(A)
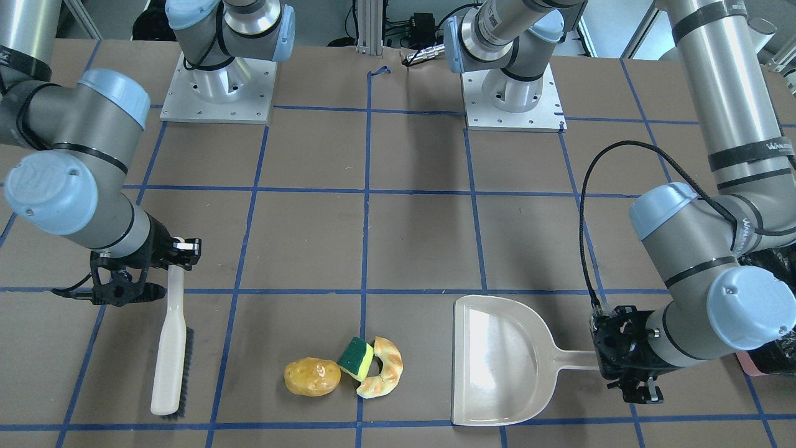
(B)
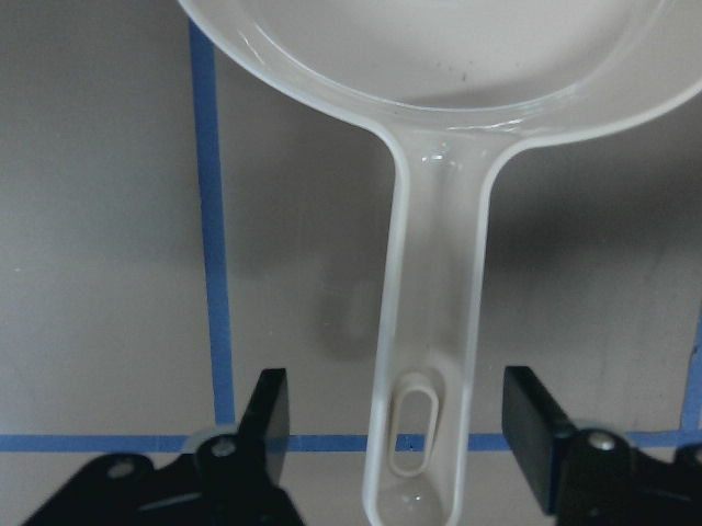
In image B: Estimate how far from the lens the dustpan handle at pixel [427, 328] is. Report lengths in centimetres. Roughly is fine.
The range from the camera to the dustpan handle at pixel [427, 328] is 17 cm.

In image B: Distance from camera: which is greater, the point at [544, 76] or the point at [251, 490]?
Between the point at [544, 76] and the point at [251, 490], the more distant from the lens is the point at [544, 76].

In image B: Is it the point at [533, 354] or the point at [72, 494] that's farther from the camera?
Of the point at [533, 354] and the point at [72, 494], the camera is farther from the point at [533, 354].

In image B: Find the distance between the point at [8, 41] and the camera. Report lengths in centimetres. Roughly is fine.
The point at [8, 41] is at a depth of 21 cm.

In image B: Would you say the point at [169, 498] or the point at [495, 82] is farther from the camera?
Depth comparison of the point at [169, 498] and the point at [495, 82]: the farther is the point at [495, 82].

